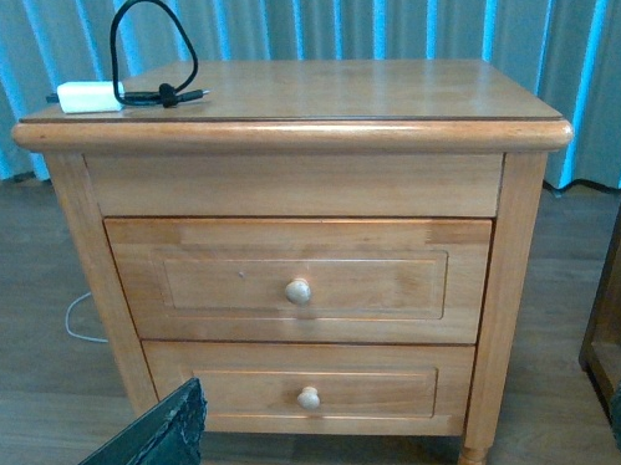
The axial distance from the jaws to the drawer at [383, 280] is 35 cm.
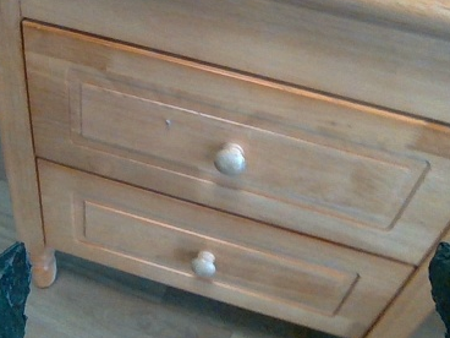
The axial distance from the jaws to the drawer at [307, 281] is 28 cm.
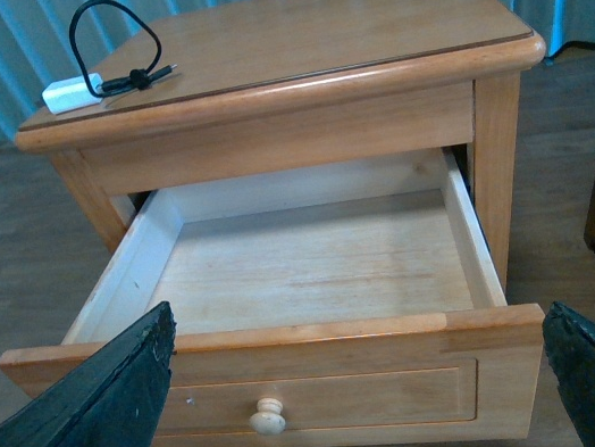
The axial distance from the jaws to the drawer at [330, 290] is 28 cm.
